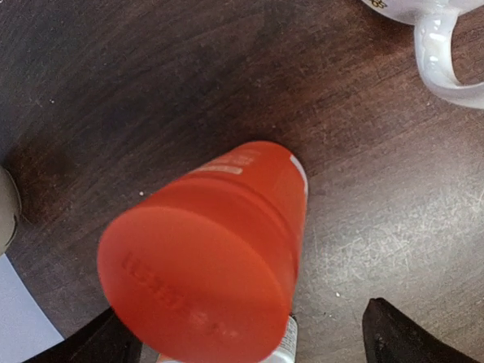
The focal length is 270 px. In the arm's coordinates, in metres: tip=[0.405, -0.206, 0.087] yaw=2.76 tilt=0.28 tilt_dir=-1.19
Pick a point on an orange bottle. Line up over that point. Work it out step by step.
Orange bottle: at (198, 263)
Where the gripper would land: (277, 233)
Error right in the picture ≈ -0.006 m
Error up in the picture ≈ 0.042 m, after correcting for the viewing angle (in raw pixels, the point is below the landing spot)
Picture right, in the arm's axes = (cos(yaw), sin(yaw)) = (cos(2.76), sin(2.76)) = (-0.928, 0.372)
Picture up, in the arm's axes = (-sin(yaw), cos(yaw)) = (-0.372, -0.928)
Move = error right × picture right + error up × picture up = -0.006 × (-0.928, 0.372) + 0.042 × (-0.372, -0.928) = (-0.010, -0.041) m
New position = tip + move = (0.405, -0.206) + (-0.010, -0.041) = (0.395, -0.247) m
Length of the move = √((-0.010)² + (-0.041)²) = 0.042 m
Lined up before the move (within 0.02 m)? 0.042 ≥ 0.02, so no
